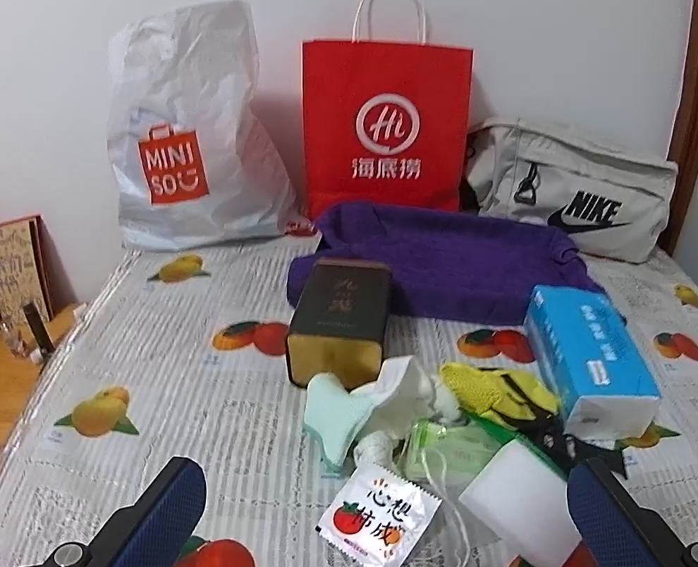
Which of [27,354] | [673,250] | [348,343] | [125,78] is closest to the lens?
[348,343]

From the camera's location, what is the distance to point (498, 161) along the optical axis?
59.1 centimetres

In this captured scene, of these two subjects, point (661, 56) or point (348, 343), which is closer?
point (348, 343)

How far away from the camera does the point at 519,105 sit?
662 mm

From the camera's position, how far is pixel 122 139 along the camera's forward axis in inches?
19.28

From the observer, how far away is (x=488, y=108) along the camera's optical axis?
2.183 ft

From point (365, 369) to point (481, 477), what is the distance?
0.139 m

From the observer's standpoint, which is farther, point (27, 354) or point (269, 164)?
point (27, 354)

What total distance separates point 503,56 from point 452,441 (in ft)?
2.054

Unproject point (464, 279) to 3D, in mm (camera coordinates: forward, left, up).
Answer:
(509, -138, 6)

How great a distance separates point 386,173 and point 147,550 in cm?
58.0

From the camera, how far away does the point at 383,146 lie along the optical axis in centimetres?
58.0

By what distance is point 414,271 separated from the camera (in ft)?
1.705

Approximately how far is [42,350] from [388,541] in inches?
28.06

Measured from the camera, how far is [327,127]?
56.8cm

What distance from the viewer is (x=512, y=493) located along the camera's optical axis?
0.738 ft

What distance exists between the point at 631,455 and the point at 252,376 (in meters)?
0.346

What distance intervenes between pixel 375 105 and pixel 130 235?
391 millimetres

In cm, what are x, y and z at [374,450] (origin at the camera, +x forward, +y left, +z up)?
(28.1, -1.6, -11.4)

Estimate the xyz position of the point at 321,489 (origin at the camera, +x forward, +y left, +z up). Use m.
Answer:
(0.280, 0.021, -0.144)

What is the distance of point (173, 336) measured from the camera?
42.7 centimetres

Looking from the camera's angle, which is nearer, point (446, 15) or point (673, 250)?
point (446, 15)

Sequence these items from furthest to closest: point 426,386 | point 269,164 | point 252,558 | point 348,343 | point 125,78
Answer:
point 269,164 > point 125,78 > point 348,343 > point 426,386 > point 252,558
